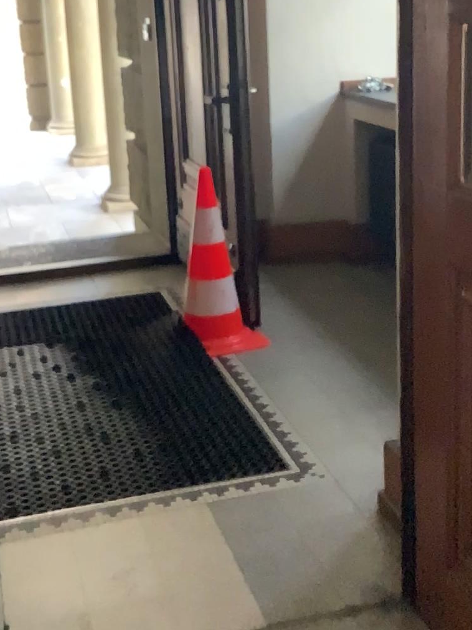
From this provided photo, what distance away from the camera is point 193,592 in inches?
101

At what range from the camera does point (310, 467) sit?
3.16m

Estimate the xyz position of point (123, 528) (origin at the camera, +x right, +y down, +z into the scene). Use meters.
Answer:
(-0.31, 0.59, 2.87)

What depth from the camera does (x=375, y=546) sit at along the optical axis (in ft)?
8.86

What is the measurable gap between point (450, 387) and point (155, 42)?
3067 mm

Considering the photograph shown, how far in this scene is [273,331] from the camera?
4.31 meters

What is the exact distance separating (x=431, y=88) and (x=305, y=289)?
110 inches

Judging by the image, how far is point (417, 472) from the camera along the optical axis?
7.65 ft

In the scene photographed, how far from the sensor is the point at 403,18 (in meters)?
2.06

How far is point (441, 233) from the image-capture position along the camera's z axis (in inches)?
81.6

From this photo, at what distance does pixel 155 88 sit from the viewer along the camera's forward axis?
188 inches

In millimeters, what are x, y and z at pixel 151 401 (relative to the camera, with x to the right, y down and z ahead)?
(-308, 313, 3694)

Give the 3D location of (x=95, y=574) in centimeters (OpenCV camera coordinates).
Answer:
(-36, 67, 265)

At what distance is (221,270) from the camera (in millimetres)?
4222
